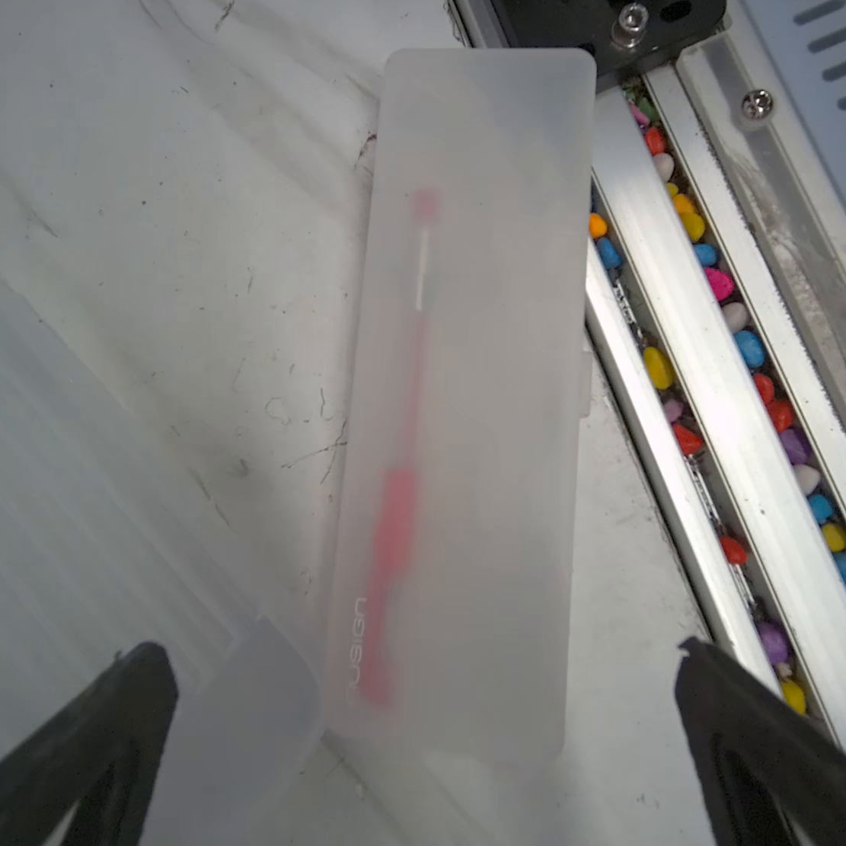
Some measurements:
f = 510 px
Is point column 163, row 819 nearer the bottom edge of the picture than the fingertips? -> Yes.
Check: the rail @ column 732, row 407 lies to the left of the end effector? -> No.
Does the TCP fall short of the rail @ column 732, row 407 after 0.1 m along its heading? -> No.
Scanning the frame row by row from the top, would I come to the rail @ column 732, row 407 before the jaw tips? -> Yes.
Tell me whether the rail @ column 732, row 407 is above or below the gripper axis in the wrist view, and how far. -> The end-effector-frame vertical offset from the gripper line to the rail @ column 732, row 407 comes out to 0.005 m up.
